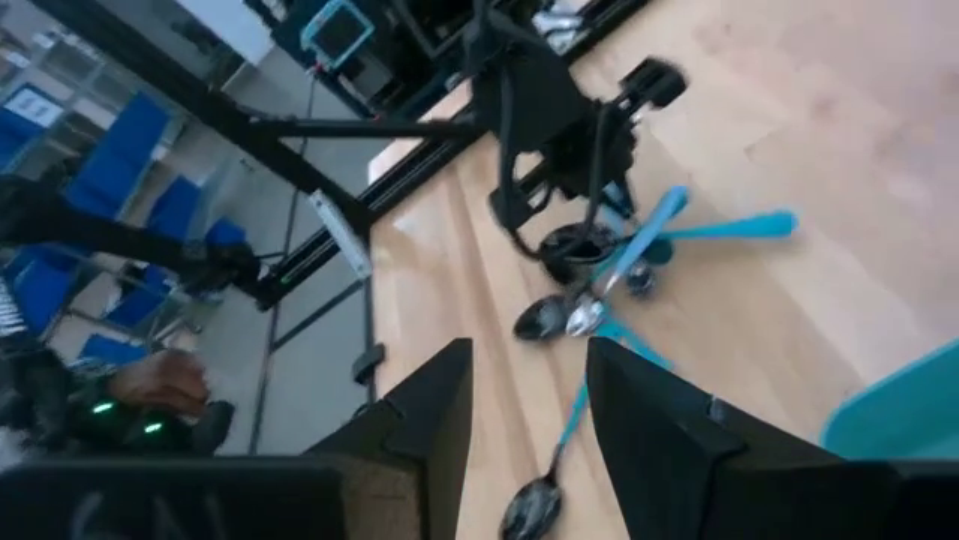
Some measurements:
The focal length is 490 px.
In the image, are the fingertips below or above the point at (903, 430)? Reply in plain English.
The fingertips appear above the point at (903, 430) in the image.

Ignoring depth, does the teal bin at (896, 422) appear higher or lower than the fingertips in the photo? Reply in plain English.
In the photo, the teal bin at (896, 422) appears lower than the fingertips.

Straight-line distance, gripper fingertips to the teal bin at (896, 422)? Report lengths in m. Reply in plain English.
Looks like 0.254m.

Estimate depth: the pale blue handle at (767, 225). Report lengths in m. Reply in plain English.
The camera is 0.375m from the pale blue handle at (767, 225).

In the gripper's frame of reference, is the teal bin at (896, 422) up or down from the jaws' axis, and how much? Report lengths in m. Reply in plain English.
The up/down offset of the teal bin at (896, 422) from the tool axis, in the tool frame, is 0.104m down.

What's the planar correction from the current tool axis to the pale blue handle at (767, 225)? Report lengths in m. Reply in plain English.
To line the gripper up with the pale blue handle at (767, 225) in its own frame, it should move 0.211m to the right and 0.041m down.

